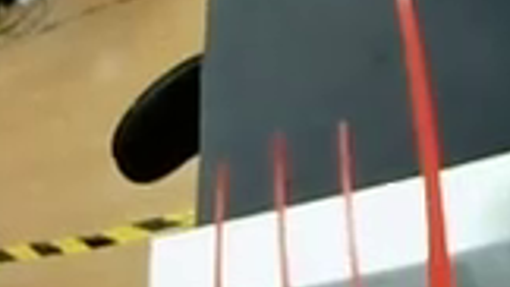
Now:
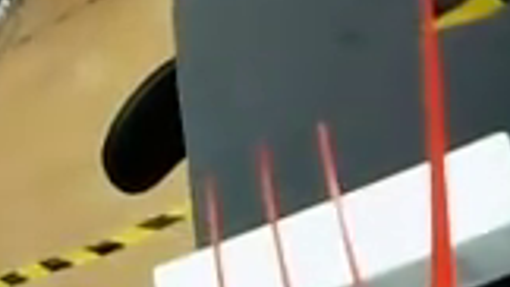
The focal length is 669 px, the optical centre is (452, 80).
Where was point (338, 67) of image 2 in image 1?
[363, 81]
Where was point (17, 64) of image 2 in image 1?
[38, 49]
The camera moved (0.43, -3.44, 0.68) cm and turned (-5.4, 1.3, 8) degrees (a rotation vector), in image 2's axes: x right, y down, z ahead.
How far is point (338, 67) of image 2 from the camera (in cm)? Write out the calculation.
Match in image 1: (363, 81)
Lens distortion: small
With the camera's turn undone = (363, 81) rotated by (5.4, -1.3, -8) degrees = (344, 31)
Shift in y = 31 - 67 = -36 px
Pixels from centre = 31 - 80 = -49 px
Depth = (focal length · move down - pixels from centre · move ahead) / shift = (669 · (-3.44) - (-49) · 0.68) / (-36) = (-2301.36 - (-33.32)) / (-36) = -2268.04 / (-36) = 63.0 cm
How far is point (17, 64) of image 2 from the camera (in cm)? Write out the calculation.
Match in image 1: (38, 49)
Lens distortion: too large to triangulate
Estimated depth ≈ 198.5 cm
